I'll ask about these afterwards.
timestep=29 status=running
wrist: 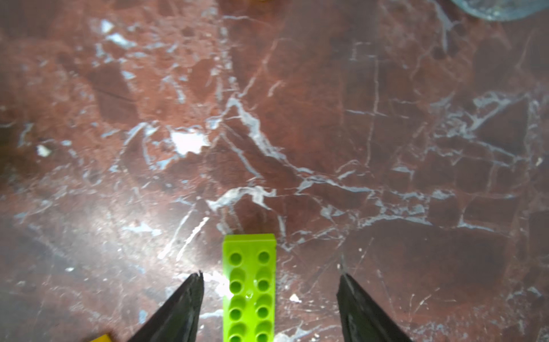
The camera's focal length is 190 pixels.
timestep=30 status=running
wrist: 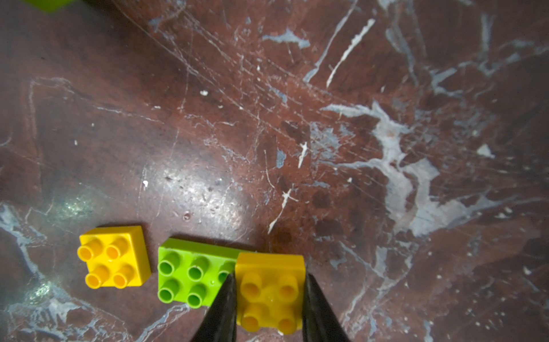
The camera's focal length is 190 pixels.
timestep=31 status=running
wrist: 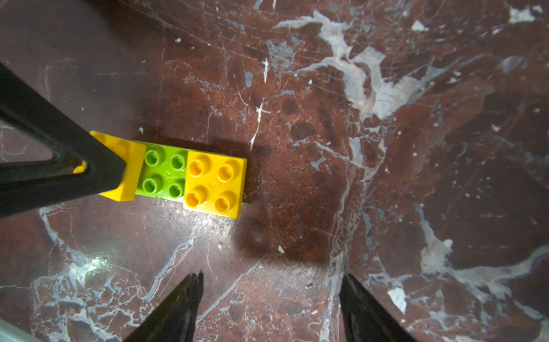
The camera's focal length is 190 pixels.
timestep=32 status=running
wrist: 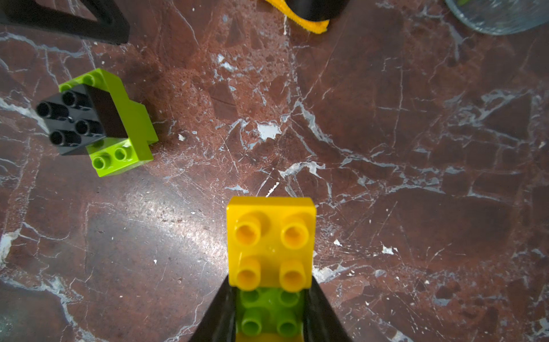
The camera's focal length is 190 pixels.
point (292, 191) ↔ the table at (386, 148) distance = 9.4 cm
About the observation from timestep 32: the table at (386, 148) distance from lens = 17.7 cm
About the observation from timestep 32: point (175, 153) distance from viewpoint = 17.5 cm
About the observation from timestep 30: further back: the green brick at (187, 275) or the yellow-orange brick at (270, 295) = the green brick
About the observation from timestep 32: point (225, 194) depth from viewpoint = 18.0 cm
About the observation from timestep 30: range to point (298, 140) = 9.9 cm
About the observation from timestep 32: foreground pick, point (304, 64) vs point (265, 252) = point (265, 252)
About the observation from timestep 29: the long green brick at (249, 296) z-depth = 11.6 cm
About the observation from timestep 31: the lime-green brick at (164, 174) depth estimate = 11.4 cm
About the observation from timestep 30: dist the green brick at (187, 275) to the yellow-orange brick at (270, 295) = 5.0 cm
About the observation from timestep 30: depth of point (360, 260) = 10.9 cm
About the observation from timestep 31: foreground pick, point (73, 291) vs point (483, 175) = point (483, 175)
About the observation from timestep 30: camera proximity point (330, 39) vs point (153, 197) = point (330, 39)
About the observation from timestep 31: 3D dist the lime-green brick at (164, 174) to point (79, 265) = 10.6 cm
